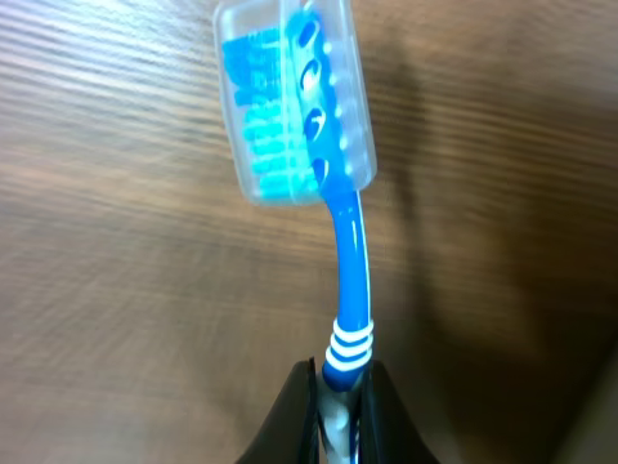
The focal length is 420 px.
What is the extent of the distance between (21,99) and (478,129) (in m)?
0.12

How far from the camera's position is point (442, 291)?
0.412 feet

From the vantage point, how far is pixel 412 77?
10.5 centimetres

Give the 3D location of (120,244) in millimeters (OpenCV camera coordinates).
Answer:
(-55, 4, 126)

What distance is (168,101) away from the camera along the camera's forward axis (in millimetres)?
111

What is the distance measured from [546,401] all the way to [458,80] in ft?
0.37

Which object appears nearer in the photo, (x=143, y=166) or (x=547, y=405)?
(x=143, y=166)

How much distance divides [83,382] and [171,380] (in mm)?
30

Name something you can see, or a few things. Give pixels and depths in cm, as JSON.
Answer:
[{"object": "toothbrush", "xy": [345, 258], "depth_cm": 8.0}]

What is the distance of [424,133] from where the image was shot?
11.0 centimetres

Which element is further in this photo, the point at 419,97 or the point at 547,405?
the point at 547,405

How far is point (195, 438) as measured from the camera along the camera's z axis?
5.97 inches

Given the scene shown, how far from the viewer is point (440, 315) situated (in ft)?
0.42

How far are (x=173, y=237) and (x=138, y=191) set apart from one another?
0.052ft

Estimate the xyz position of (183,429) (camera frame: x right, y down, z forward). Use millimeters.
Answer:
(-44, 70, 150)

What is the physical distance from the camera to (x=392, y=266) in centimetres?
12.4

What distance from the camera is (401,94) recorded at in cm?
10.7
